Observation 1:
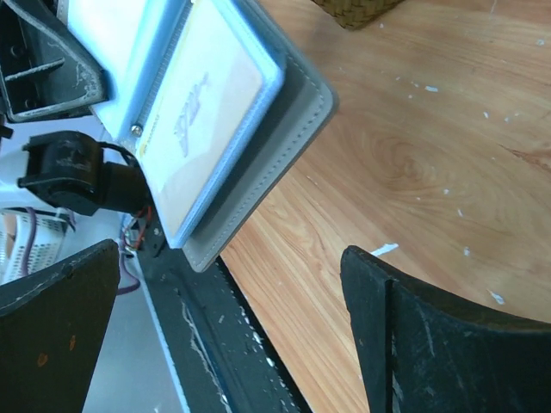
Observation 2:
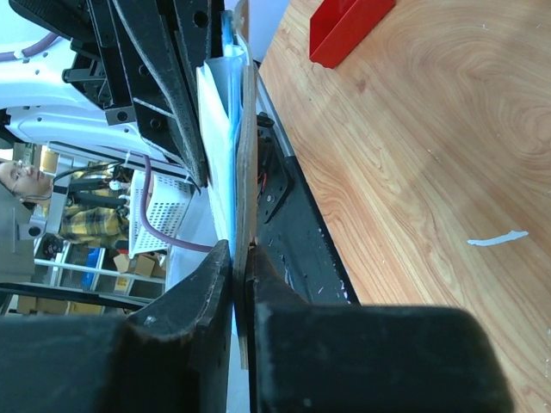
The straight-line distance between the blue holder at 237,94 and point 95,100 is 26.2 centimetres.
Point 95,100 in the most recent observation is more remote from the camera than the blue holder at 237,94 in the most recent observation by 20.5 centimetres.
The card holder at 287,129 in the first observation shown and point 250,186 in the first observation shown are 2.6 centimetres apart.
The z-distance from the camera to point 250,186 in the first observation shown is 13.3 centimetres.
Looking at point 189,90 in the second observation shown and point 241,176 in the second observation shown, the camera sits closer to point 241,176 in the second observation shown.
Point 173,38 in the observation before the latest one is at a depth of 14.6 centimetres.
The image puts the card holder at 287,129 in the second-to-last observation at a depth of 11.9 centimetres.
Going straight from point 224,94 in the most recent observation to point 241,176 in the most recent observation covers 3.7 centimetres.
